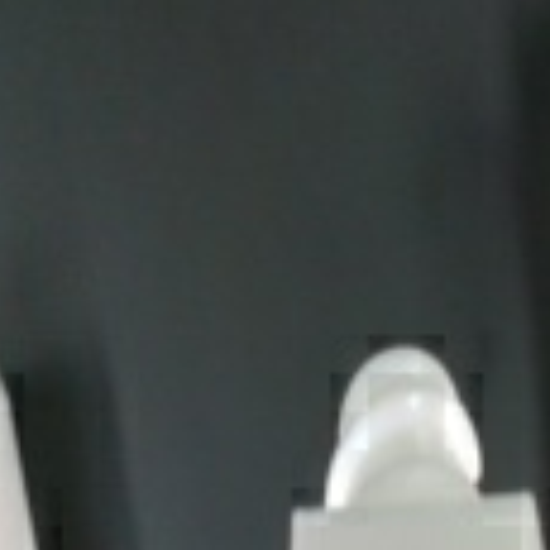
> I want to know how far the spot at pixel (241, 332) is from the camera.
Its depth is about 23.5cm.
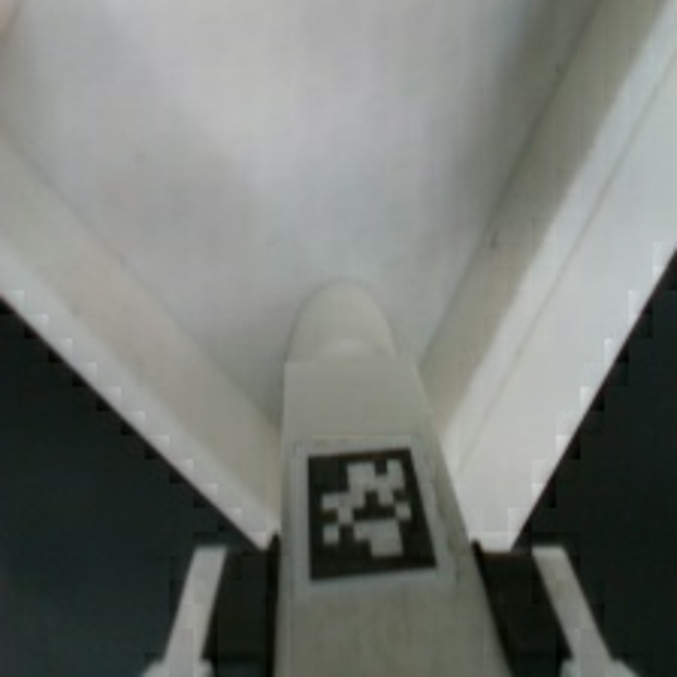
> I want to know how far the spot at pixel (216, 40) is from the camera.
Its depth is about 12.5cm.
